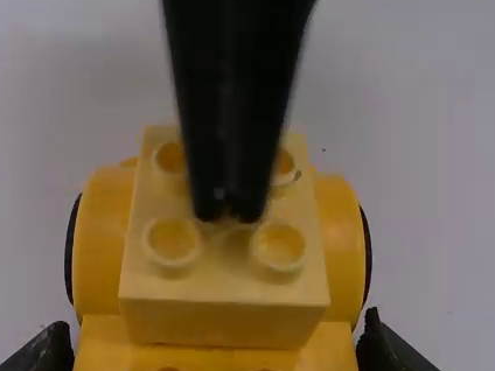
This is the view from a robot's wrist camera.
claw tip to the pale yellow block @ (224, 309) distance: 3.1 cm
